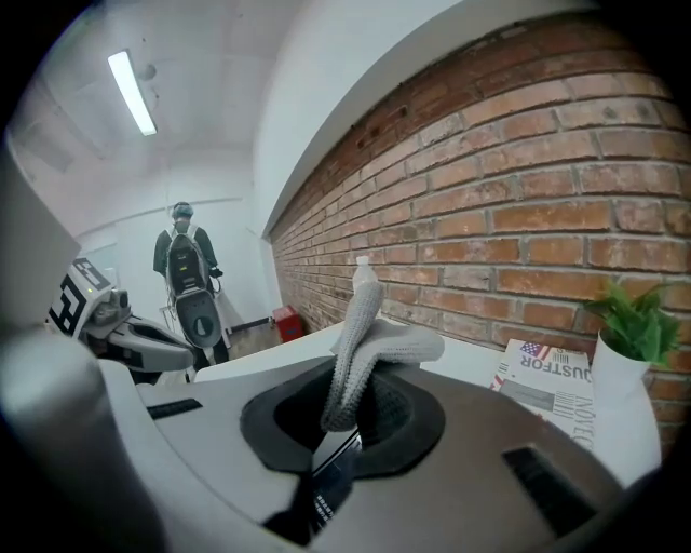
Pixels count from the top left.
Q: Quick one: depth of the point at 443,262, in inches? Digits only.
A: 14.1
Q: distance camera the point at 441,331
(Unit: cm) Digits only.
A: 38.8
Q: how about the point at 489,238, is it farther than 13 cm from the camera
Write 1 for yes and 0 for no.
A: 1
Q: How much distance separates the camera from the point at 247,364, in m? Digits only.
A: 0.362
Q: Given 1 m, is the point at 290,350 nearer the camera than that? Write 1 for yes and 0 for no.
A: 1
